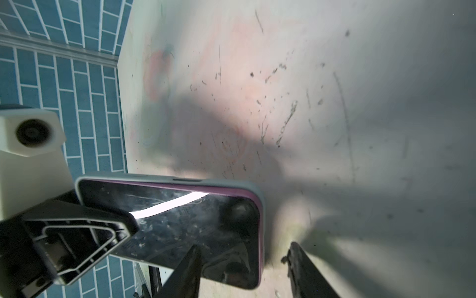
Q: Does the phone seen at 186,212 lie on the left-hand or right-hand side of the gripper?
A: left
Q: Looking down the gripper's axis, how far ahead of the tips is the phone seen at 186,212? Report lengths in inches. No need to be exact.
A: 1 in
